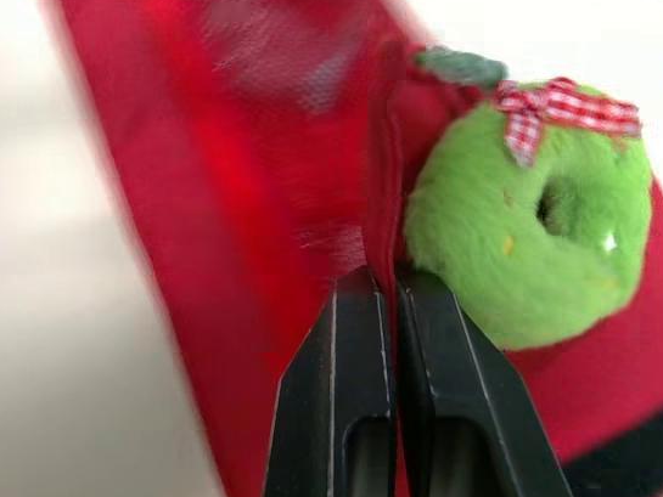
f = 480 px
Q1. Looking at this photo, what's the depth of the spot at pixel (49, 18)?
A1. 204 mm.

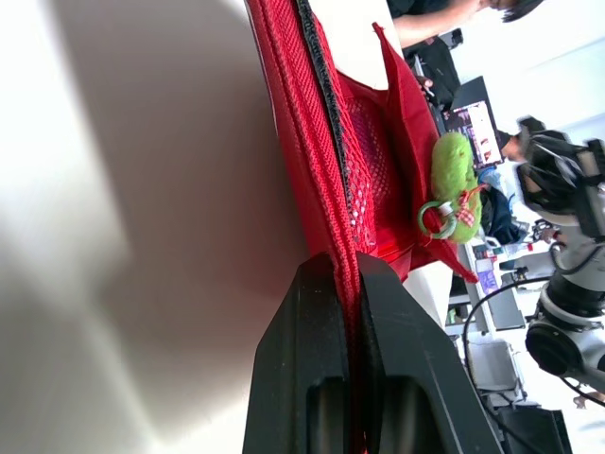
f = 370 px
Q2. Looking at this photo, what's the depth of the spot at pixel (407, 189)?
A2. 226 mm.

